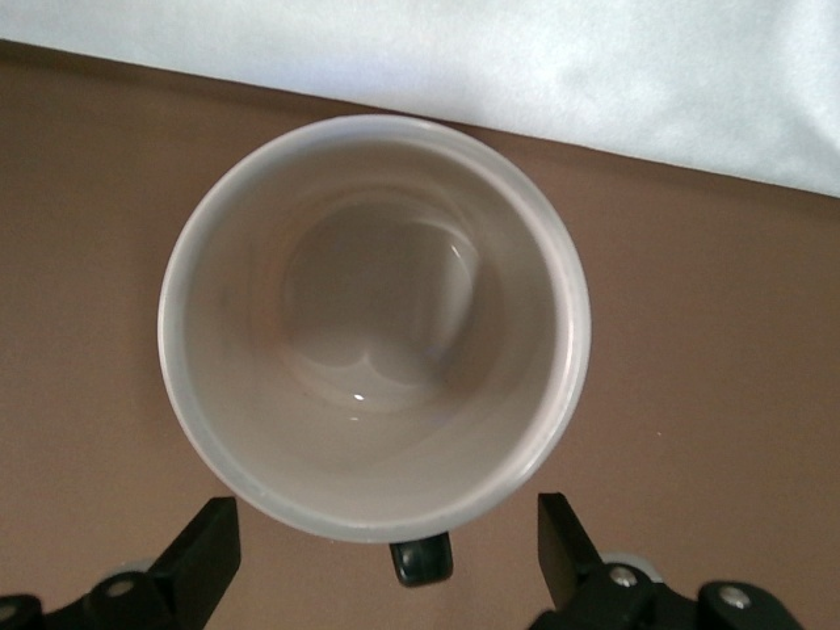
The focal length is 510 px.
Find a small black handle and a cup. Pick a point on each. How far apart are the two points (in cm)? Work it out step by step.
Small black handle: pixel (421, 561), depth ≈ 14.1 cm
Cup: pixel (374, 314), depth ≈ 19.8 cm
Difference in the image plane ≈ 7.1 cm
Depth difference = 19.8 - 14.1 = 5.7 cm
Total distance = √(difference in the image plane² + depth difference²) = √(7.1² + 5.7²) = 9.1 cm
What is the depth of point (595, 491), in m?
0.22
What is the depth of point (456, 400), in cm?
19.5
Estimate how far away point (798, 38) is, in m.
0.20
